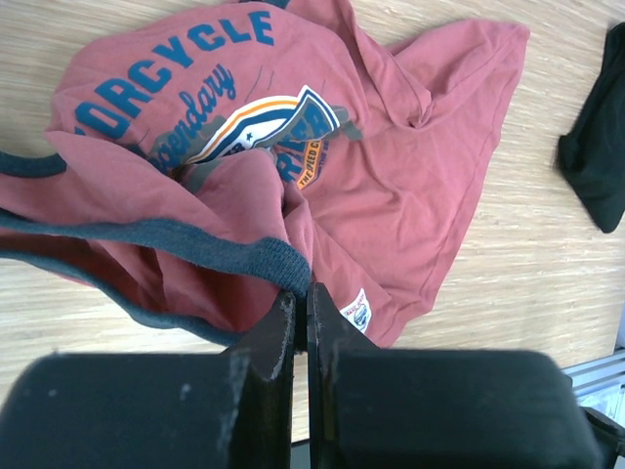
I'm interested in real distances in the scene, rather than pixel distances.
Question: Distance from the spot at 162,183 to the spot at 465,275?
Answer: about 40.4 centimetres

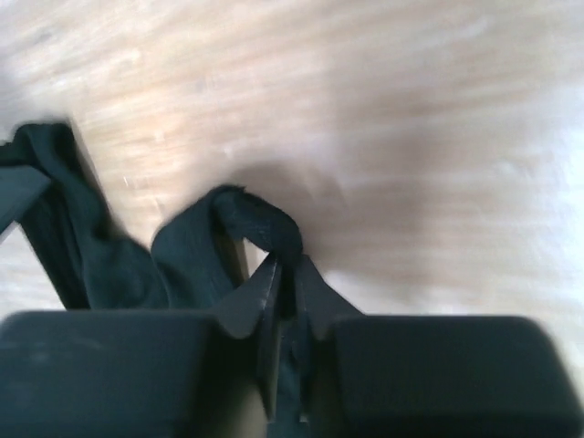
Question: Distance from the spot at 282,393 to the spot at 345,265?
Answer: about 7.8 centimetres

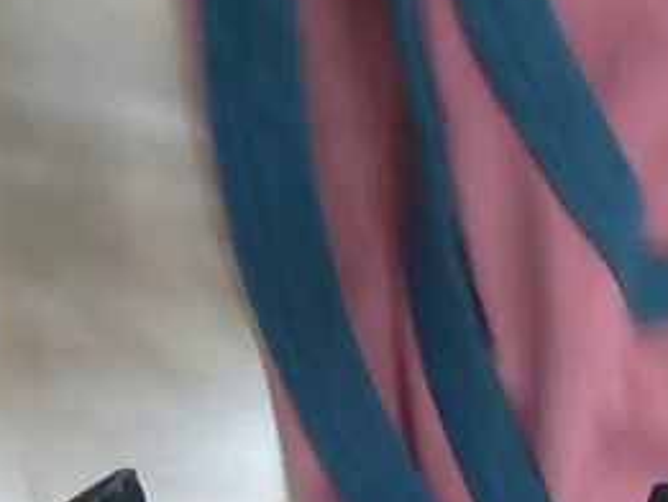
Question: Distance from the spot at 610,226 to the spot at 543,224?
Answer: about 1.6 centimetres

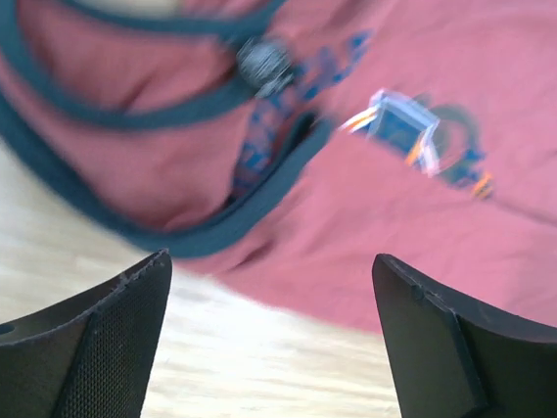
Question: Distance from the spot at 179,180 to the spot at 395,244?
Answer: about 17.4 centimetres

